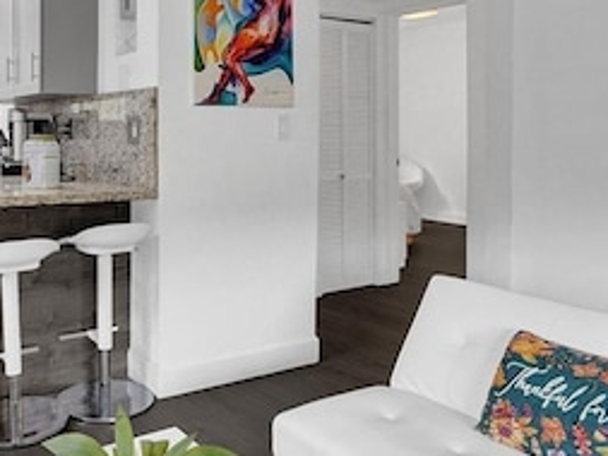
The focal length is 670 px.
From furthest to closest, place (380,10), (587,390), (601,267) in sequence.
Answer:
(380,10), (601,267), (587,390)

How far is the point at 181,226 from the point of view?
3.21 m

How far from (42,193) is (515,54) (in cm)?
332

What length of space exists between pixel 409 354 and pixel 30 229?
1735 millimetres

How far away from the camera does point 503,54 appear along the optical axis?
4664 millimetres

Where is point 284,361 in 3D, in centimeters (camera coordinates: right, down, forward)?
(-14, 68, 367)

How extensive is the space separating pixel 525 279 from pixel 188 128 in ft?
8.83

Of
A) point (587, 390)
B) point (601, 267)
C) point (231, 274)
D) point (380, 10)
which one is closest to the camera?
point (587, 390)

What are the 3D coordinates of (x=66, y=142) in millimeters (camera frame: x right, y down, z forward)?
(-1527, -542, 4055)

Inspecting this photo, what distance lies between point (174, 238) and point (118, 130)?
0.68 m

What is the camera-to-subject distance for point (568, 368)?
2.00 metres

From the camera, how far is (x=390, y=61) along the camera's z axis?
223 inches

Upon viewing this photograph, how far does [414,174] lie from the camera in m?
9.55

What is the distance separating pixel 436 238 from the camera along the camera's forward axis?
27.8ft

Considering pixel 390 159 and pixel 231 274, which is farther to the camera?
pixel 390 159

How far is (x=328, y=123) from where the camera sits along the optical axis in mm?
5280

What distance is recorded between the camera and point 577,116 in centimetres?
450

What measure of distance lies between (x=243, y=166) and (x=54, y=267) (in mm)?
1067

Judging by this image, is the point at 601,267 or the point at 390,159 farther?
the point at 390,159

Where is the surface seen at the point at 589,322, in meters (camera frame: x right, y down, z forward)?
(0.78, 0.25, 2.17)

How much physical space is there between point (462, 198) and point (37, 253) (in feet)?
25.5

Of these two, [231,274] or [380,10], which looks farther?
[380,10]

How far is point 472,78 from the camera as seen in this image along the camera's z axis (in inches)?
183
